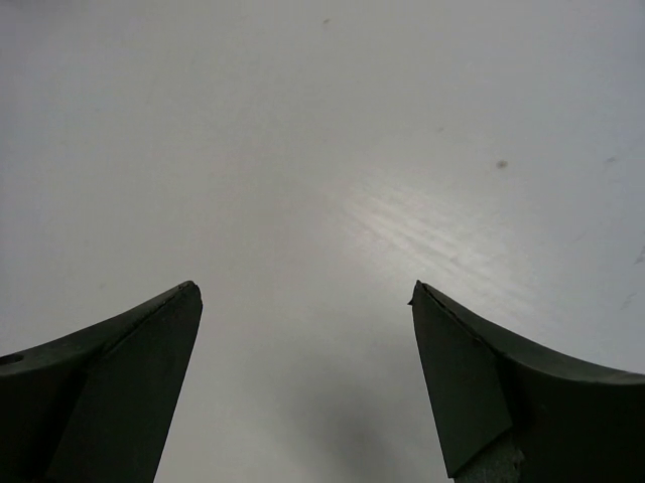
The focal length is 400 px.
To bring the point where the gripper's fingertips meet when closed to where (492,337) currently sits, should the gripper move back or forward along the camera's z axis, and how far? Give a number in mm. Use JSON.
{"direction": "back", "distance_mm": 58}

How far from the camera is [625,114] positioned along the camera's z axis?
281 mm

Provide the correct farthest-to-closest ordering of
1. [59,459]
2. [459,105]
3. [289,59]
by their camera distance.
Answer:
1. [289,59]
2. [459,105]
3. [59,459]

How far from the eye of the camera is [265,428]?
317 millimetres

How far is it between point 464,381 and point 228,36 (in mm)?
400

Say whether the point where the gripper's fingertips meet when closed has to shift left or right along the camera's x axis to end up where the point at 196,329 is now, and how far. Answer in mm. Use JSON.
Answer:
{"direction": "left", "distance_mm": 41}

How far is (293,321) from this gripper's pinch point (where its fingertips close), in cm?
18.1

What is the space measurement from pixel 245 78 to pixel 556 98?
0.267 metres

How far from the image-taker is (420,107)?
323 millimetres

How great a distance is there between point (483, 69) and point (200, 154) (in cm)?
25.9

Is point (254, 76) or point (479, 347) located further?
point (254, 76)

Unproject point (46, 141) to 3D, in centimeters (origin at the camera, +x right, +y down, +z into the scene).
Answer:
(-30.7, -11.8, 43.4)

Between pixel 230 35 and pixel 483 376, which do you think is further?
pixel 230 35

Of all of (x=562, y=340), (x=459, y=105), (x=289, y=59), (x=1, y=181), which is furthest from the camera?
(x=1, y=181)

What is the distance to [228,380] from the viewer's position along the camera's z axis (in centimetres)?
33.2

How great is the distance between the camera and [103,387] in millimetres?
84

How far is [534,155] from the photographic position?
0.293 m

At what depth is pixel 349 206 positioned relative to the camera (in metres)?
0.327

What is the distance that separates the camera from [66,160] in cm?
42.1

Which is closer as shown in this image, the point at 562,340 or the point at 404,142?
the point at 562,340

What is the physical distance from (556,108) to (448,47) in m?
0.098

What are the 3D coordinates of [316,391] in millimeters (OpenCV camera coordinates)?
(-5, 114, 310)

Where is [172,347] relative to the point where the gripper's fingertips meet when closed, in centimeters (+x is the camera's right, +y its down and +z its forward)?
(-4.0, 1.5, -2.7)

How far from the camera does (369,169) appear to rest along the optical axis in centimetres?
32.7

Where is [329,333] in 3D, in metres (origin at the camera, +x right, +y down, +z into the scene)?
(0.005, 0.069, 0.315)

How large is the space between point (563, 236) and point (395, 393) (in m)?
0.167

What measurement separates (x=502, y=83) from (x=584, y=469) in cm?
31.6
